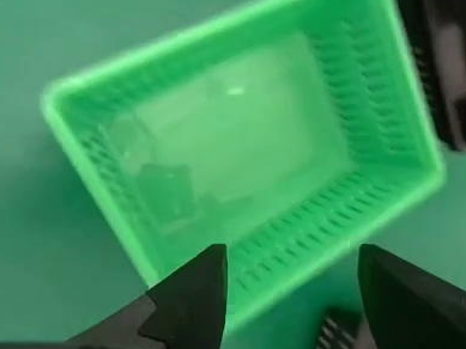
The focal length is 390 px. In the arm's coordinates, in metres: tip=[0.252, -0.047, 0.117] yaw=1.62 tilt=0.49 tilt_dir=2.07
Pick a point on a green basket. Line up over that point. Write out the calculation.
Green basket: pixel (244, 134)
Spot straight below the gripper: (187, 208)
Offset right in the image ≈ 0.034 m
Offset up in the image ≈ 0.039 m
Image right, in the arm's axes = (cos(yaw), sin(yaw)) = (cos(1.62), sin(1.62)) = (-0.049, 0.999)
Image up, in the arm's axes = (-sin(yaw), cos(yaw)) = (-0.999, -0.049)
Move = offset right × image right + offset up × image up = 0.034 × (-0.049, 0.999) + 0.039 × (-0.999, -0.049) = (-0.041, 0.032) m
Goal = tip + move = (0.252, -0.047) + (-0.041, 0.032) = (0.211, -0.015) m
Distance to move = √((-0.041)² + 0.032²) = 0.052 m
Lined up to begin with (within 0.02 m)? 0.052 ≥ 0.02, so no
